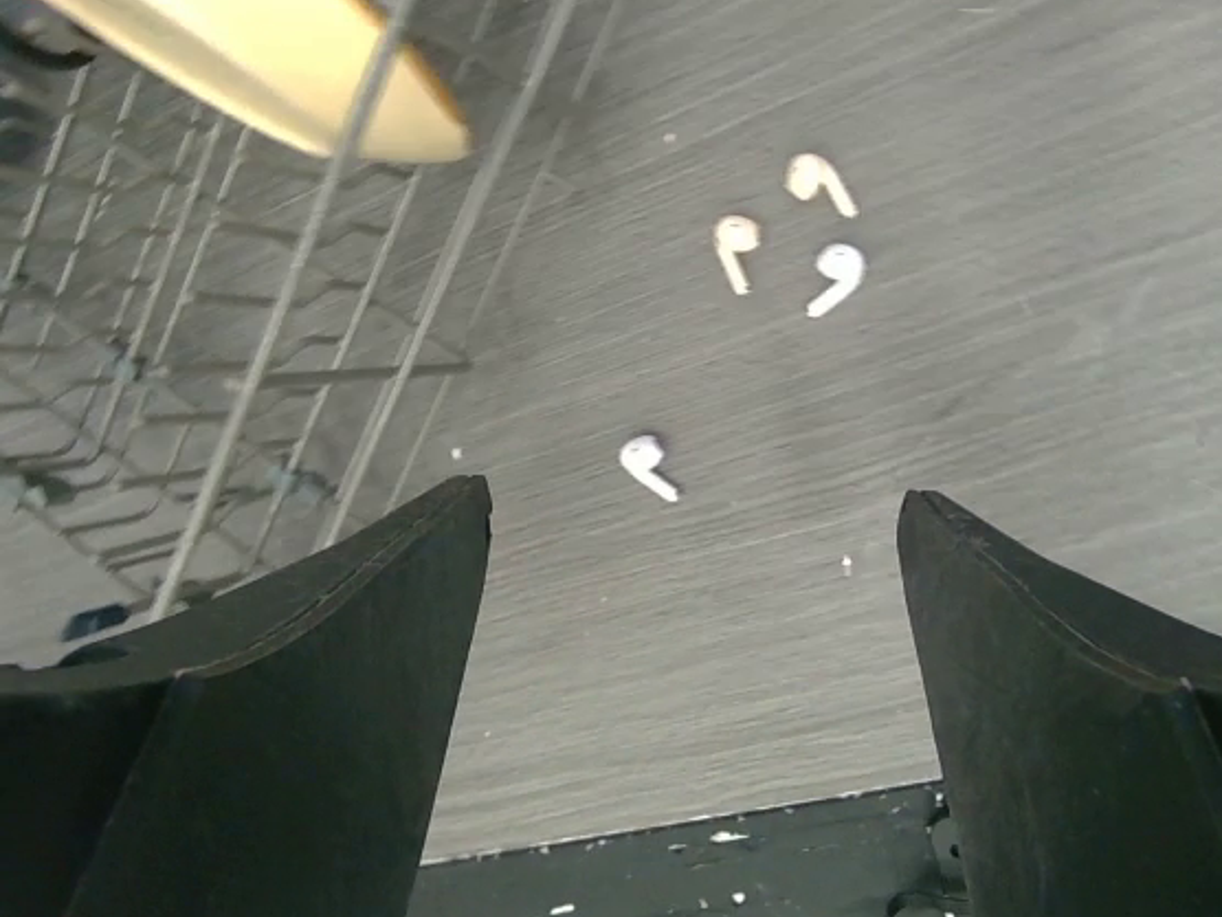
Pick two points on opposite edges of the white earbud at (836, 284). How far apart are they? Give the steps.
Actual span ≈ 2.6 cm
Endpoints: (832, 308), (844, 245)
Span in pixels = √((844 − 832)² + (308 − 245)²) = 64 px
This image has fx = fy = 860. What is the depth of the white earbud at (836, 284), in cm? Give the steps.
Depth = focal length × actual span / span in pixels = 860 × 2.6 / 64 = 34.9 cm
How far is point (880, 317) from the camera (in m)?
0.354
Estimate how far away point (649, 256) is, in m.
0.380
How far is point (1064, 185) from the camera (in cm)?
33.1
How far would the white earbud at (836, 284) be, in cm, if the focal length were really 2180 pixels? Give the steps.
Depth = focal length × actual span / span in pixels = 2180 × 2.6 / 64 = 88.6 cm
